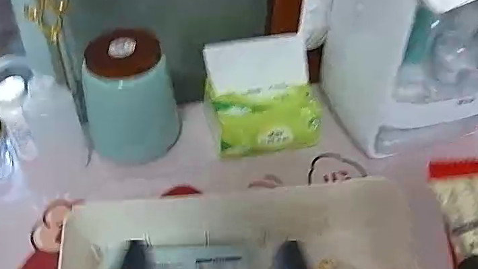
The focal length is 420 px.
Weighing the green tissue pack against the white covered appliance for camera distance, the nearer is the white covered appliance.
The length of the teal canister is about 163 millimeters.
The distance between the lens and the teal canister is 437 millimeters.
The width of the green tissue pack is 132 millimeters.
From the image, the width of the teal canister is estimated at 101 millimeters.
